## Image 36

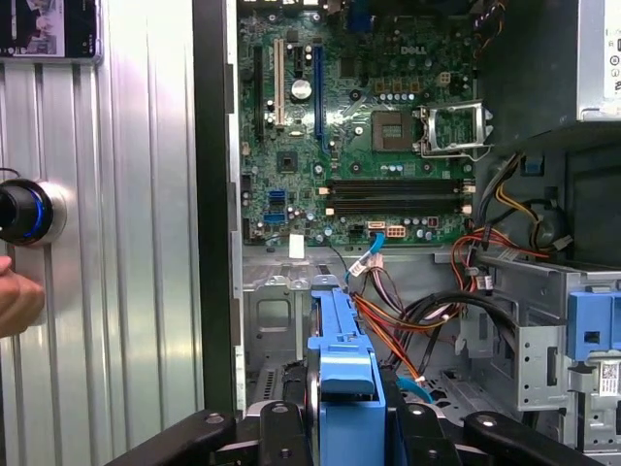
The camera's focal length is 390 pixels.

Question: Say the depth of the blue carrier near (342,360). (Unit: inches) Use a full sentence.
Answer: The estimated depth of the blue carrier near (342,360) from the camera is 5.2 inches.

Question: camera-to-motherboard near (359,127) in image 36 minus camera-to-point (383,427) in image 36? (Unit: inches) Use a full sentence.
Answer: The front-to-back separation from point (383,427) in image 36 back to the motherboard near (359,127) in image 36 is 11.1 inches.

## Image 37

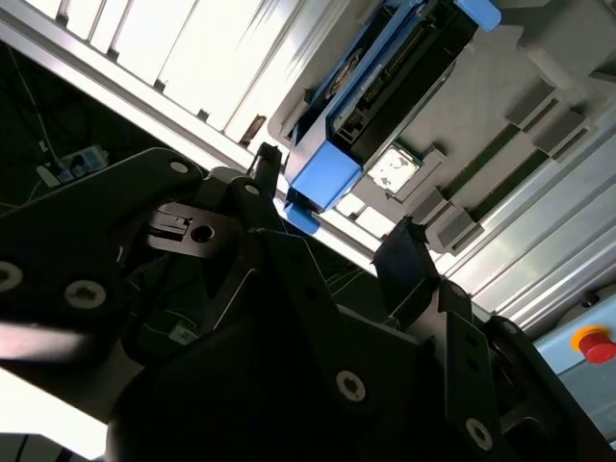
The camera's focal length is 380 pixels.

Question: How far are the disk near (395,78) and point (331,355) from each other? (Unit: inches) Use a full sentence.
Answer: The 3D distance between the disk near (395,78) and point (331,355) comes to 4.7 inches.

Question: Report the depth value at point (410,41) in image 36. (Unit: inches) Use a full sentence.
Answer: The z-distance from the camera to point (410,41) in image 36 is 15.5 inches.

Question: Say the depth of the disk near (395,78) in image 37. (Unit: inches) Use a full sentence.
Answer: The disk near (395,78) in image 37 lies at roughly 5.9 inches from the camera.

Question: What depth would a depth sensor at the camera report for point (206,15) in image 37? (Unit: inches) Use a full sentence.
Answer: The distance from the camera to point (206,15) in image 37 is 10.9 inches.

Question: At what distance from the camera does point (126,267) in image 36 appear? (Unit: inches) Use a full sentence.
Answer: From the lens, point (126,267) in image 36 is about 16.5 inches away.

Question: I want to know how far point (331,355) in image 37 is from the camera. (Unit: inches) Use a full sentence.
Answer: Point (331,355) in image 37 appears at a camera distance of 2.7 inches.

